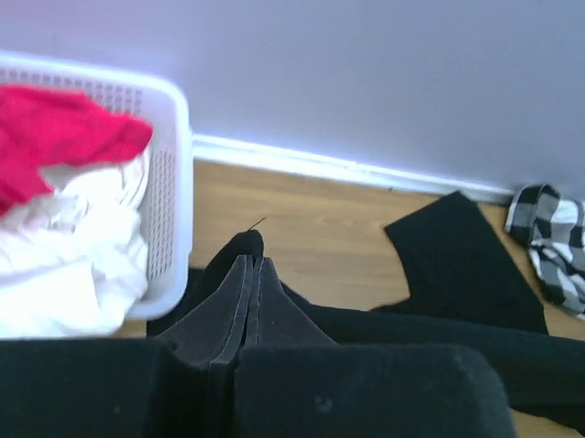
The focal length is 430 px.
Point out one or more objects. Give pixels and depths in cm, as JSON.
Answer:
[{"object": "white basket", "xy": [170, 196], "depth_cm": 44.3}, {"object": "black t-shirt", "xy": [455, 273], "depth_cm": 65.6}]

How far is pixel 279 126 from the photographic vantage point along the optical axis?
1.888ft

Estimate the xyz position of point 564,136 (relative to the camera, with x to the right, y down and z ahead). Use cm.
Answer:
(38.8, -11.9, 61.7)

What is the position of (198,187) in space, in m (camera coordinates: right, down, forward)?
(-0.124, -0.042, 0.553)

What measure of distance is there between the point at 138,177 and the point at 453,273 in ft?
1.555

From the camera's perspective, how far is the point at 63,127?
0.428 m

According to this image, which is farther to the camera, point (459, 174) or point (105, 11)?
point (459, 174)

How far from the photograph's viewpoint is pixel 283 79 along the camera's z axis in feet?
1.603

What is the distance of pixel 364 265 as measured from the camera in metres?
0.604

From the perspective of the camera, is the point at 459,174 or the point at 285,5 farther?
the point at 459,174

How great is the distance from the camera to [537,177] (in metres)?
0.735

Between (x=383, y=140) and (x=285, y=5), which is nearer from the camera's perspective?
(x=285, y=5)

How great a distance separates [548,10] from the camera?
41.4 centimetres

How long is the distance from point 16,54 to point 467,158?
0.614 meters

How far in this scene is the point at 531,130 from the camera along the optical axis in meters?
0.602

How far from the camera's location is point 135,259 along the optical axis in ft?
1.526

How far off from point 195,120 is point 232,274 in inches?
18.49

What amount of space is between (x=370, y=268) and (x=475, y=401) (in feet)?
1.920
